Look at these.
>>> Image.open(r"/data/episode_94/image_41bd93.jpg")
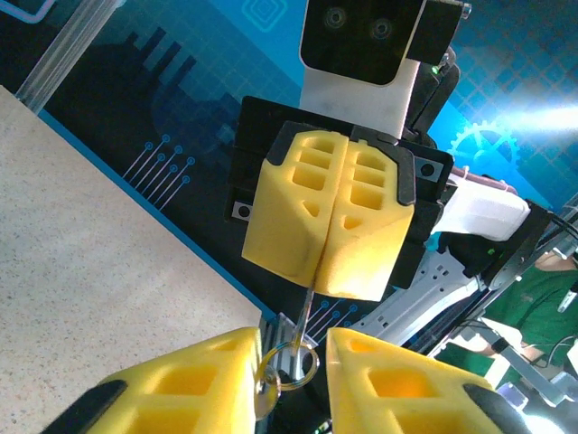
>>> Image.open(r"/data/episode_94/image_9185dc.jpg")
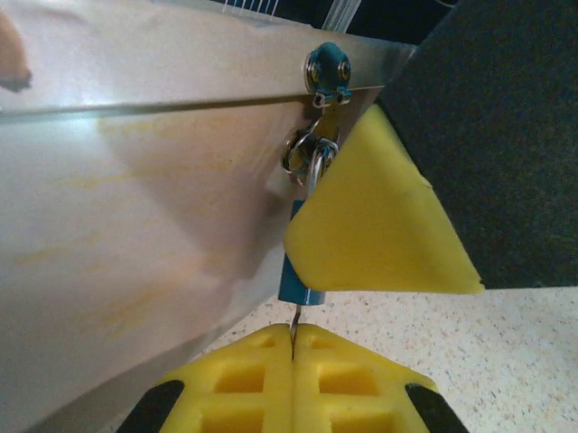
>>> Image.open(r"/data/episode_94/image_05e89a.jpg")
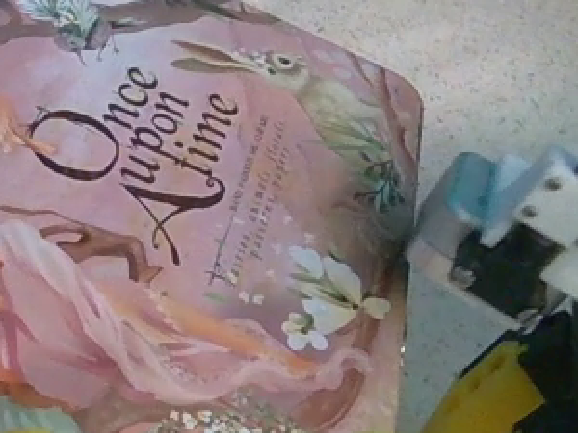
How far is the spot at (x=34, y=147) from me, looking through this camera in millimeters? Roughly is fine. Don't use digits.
Two hundred seven millimetres
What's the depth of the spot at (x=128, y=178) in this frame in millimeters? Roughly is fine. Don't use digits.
Two hundred fifteen millimetres
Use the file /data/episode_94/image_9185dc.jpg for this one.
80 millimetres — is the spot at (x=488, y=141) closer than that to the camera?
Yes
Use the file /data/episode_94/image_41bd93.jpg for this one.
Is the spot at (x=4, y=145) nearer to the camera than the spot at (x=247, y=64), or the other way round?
The spot at (x=4, y=145)
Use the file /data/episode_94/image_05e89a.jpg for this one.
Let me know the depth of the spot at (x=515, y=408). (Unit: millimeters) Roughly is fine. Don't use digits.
Two hundred fifty-two millimetres
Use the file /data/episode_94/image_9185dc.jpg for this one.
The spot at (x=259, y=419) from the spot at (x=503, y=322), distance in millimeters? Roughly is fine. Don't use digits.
Two hundred eighty-six millimetres
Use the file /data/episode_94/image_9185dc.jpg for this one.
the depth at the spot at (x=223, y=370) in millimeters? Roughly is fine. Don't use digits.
Seventy-one millimetres
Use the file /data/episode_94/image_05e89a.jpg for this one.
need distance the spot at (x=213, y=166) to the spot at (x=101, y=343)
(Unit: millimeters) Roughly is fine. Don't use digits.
Seventy-three millimetres
